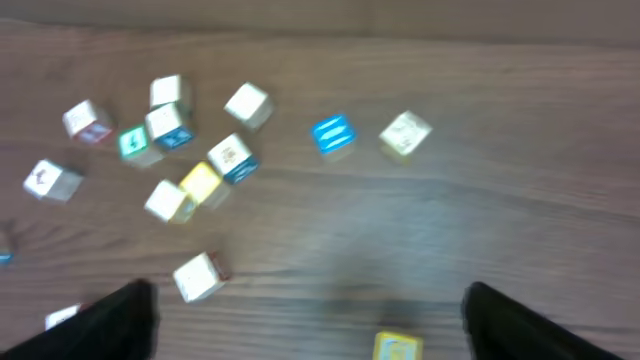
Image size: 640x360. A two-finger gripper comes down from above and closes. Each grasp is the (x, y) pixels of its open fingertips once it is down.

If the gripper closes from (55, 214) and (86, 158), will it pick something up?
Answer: Yes

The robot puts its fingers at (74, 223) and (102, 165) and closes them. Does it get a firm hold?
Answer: No

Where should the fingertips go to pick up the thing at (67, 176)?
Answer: [[61, 158], [70, 210]]

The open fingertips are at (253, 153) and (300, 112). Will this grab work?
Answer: No

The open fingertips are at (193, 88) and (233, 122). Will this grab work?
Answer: No

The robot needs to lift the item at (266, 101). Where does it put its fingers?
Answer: [[235, 135], [274, 90]]

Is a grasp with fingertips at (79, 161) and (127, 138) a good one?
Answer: No

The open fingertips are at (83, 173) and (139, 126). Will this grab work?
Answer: No

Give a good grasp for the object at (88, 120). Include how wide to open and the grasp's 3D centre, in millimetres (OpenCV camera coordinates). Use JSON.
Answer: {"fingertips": [[70, 149], [125, 105]], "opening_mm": 78, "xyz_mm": [-248, -58, 365]}

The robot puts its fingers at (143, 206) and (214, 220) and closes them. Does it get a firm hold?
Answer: Yes

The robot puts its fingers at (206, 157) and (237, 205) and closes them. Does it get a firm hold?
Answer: Yes

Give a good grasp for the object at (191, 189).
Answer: [[197, 157], [222, 228]]

